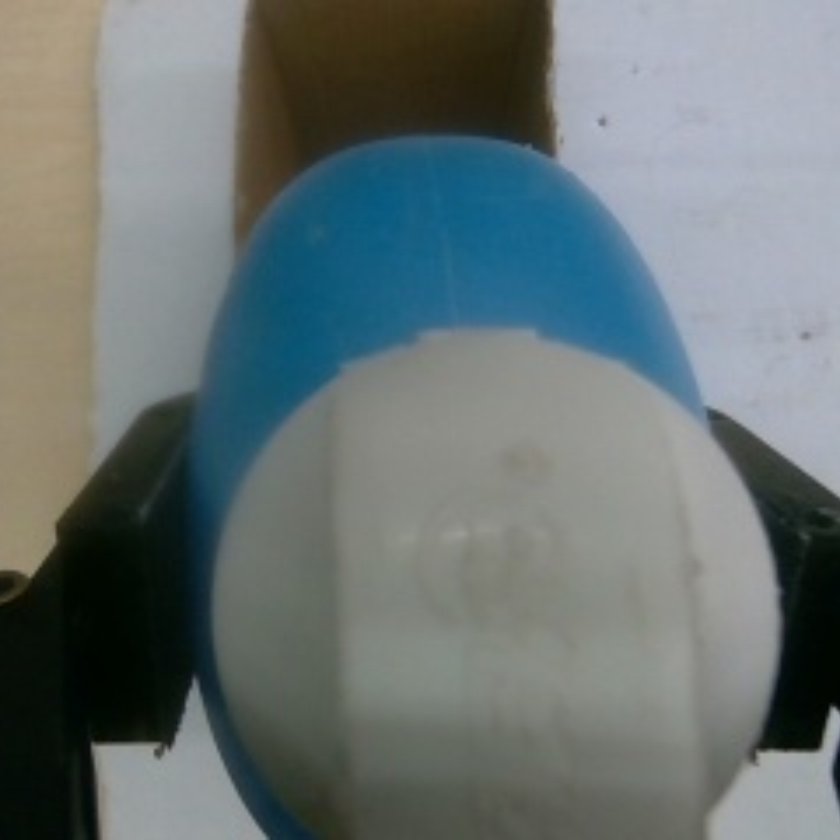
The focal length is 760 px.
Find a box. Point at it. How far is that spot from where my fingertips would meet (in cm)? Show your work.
Where the fingertips would meet: pixel (419, 471), depth ~ 11.4 cm
Box: pixel (393, 68), depth ~ 29.1 cm
Forward = object depth - fingertip depth = 29.1 - 11.4 = 17.7 cm
Right of the fingertips ~ 0.5 cm
Down from the fingertips ~ -14.3 cm
Total distance = sqrt(forward**2 + right**2 + down**2) = sqrt(17.7**2 + 0.5**2 + (-14.3)**2) = 22.8 cm
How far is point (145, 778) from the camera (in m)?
0.40
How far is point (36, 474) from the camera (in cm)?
43.0
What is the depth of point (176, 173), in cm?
42.1
